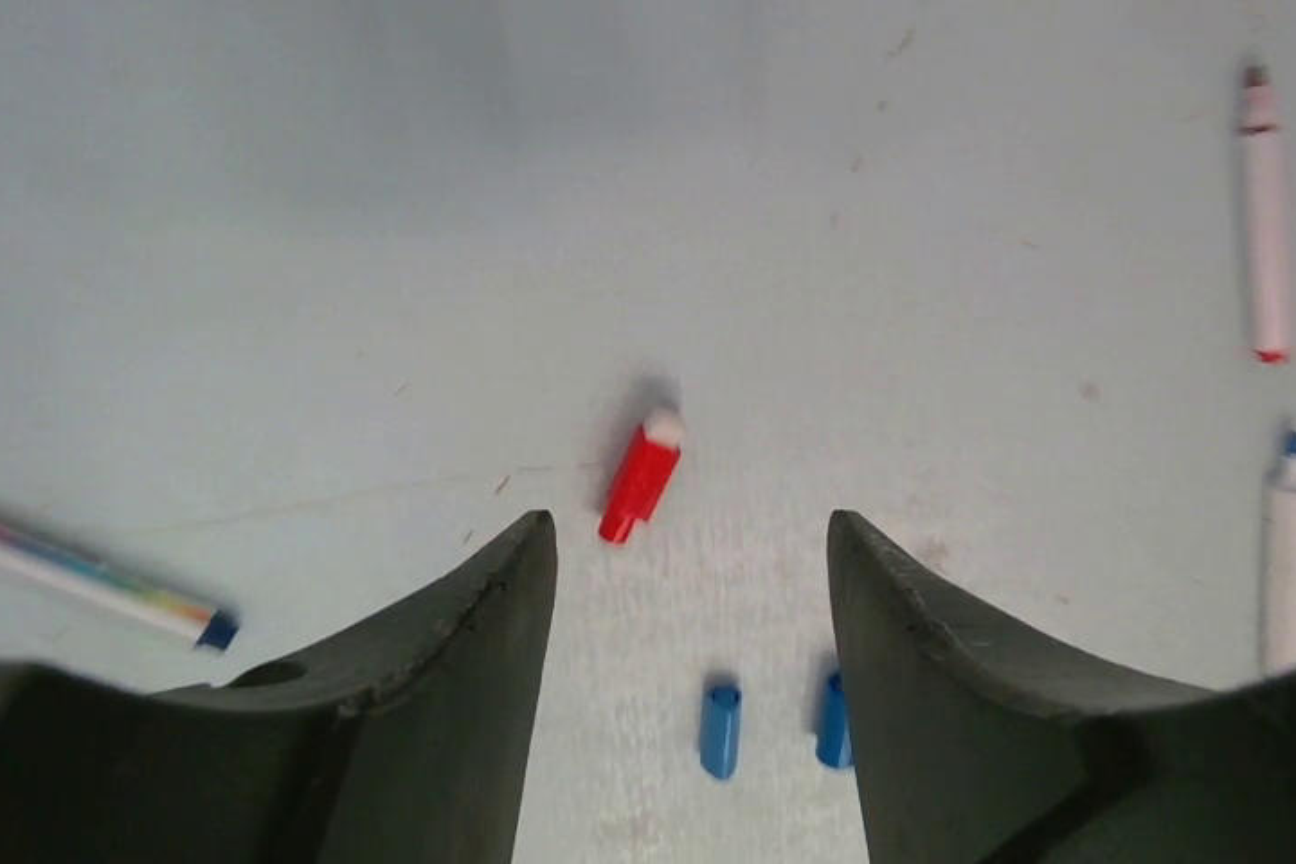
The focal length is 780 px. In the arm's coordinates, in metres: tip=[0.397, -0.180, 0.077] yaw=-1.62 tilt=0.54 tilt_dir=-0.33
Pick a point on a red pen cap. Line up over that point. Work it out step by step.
Red pen cap: at (639, 477)
Going straight down, the gripper lands at: (653, 405)
Gap right in the image: about -0.005 m
Gap up in the image: about -0.017 m
Image right, in the arm's axes = (cos(yaw), sin(yaw)) = (cos(-1.62), sin(-1.62)) = (-0.049, -0.999)
Image up, in the arm's axes = (-sin(yaw), cos(yaw)) = (0.999, -0.049)
Move = gap right * image right + gap up * image up = -0.005 * (-0.049, -0.999) + (-0.017) * (0.999, -0.049) = (-0.017, 0.006) m
Target = tip + move = (0.397, -0.180) + (-0.017, 0.006) = (0.380, -0.174) m
Distance to move = sqrt((-0.017)^2 + 0.006^2) = 0.018 m
Lined up before the move (within 0.02 m)? 0.018 < 0.02, so yes
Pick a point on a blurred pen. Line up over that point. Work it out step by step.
Blurred pen: at (81, 573)
Going straight down, the gripper lands at: (653, 405)
Gap right in the image: about -0.151 m
Gap up in the image: about -0.036 m
Image right, in the arm's axes = (cos(yaw), sin(yaw)) = (cos(-1.62), sin(-1.62)) = (-0.049, -0.999)
Image up, in the arm's axes = (-sin(yaw), cos(yaw)) = (0.999, -0.049)
Move = gap right * image right + gap up * image up = -0.151 * (-0.049, -0.999) + (-0.036) * (0.999, -0.049) = (-0.029, 0.153) m
Target = tip + move = (0.397, -0.180) + (-0.029, 0.153) = (0.368, -0.027) m
Distance to move = sqrt((-0.029)^2 + 0.153^2) = 0.156 m
Lined up before the move (within 0.02 m)? 0.156 >= 0.02, so no
